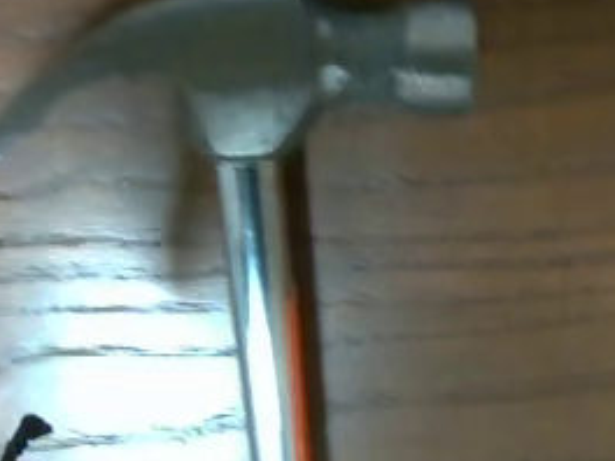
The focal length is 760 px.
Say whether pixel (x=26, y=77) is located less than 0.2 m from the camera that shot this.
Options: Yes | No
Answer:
Yes
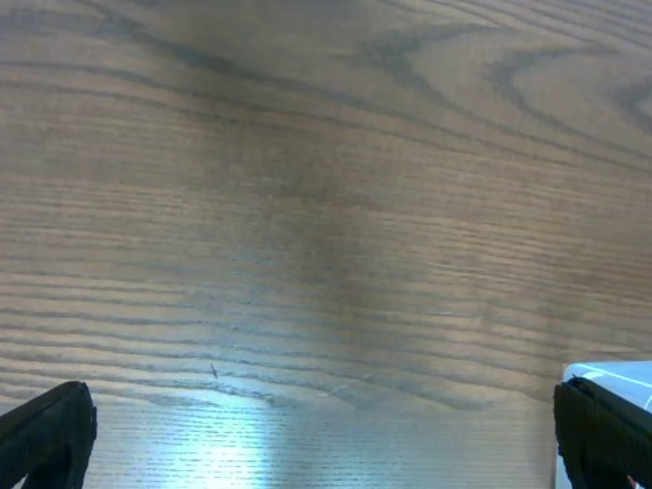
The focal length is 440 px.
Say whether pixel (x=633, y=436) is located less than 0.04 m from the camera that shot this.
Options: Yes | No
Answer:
No
